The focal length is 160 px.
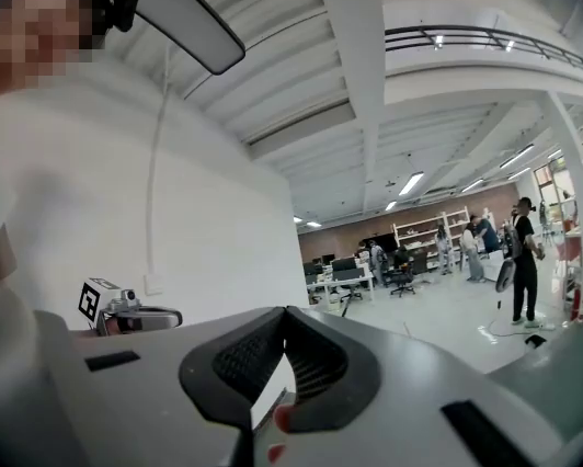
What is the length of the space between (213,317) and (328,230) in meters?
4.369

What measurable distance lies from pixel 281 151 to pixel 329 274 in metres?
3.585

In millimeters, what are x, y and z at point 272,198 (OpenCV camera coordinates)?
(-231, -416, 1953)

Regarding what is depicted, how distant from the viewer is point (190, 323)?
2.444 ft

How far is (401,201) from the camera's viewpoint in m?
4.295

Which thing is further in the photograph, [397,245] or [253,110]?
[397,245]

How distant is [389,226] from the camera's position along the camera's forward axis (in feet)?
15.035

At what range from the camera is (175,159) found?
83.3cm

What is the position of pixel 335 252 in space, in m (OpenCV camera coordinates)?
(1.325, 0.579, 4.846)

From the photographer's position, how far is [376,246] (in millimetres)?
5150

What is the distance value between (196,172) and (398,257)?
5527 mm

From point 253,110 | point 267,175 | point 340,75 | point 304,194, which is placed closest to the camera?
point 340,75

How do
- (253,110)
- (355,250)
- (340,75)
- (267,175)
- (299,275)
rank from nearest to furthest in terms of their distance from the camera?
(340,75), (253,110), (267,175), (299,275), (355,250)

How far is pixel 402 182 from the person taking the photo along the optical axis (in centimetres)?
352.7

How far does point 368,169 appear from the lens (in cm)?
234.0

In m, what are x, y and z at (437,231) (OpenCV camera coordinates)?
(4.654, -0.004, 4.272)

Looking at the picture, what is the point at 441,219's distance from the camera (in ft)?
14.395

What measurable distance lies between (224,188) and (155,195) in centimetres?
56.3

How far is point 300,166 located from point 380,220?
3.503 metres

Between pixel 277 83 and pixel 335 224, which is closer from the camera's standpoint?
pixel 277 83

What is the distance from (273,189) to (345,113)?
1.182m

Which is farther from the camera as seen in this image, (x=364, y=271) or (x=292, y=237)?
(x=364, y=271)

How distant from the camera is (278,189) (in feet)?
7.169
